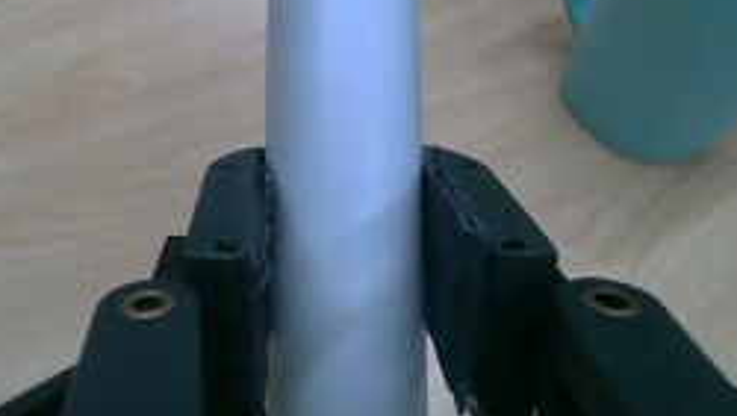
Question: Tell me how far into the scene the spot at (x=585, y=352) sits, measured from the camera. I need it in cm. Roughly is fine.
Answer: 7

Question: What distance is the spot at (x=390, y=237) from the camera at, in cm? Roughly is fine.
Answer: 9

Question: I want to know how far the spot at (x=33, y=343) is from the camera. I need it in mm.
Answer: 215

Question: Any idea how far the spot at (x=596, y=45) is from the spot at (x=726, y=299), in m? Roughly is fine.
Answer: 0.12

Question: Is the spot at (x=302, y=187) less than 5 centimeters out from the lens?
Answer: no

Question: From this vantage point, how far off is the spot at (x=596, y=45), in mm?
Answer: 287

